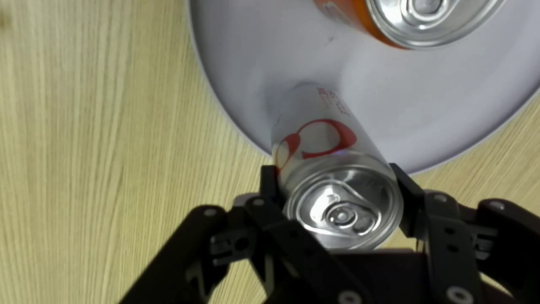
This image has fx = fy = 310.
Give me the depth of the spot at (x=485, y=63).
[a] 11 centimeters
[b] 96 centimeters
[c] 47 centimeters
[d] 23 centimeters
[d]
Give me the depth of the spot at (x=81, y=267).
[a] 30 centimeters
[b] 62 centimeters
[a]
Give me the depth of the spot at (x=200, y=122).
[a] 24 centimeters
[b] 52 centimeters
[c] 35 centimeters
[a]
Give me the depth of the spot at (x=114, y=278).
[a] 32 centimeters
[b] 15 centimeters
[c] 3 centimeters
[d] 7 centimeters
[a]
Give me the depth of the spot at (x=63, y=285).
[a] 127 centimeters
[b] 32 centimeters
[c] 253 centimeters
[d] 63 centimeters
[b]
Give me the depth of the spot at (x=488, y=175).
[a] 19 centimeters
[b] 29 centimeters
[b]
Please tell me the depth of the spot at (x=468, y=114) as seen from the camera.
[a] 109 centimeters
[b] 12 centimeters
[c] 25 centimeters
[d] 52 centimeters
[c]
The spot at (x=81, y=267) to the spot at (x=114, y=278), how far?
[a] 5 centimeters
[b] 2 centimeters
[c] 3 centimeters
[c]
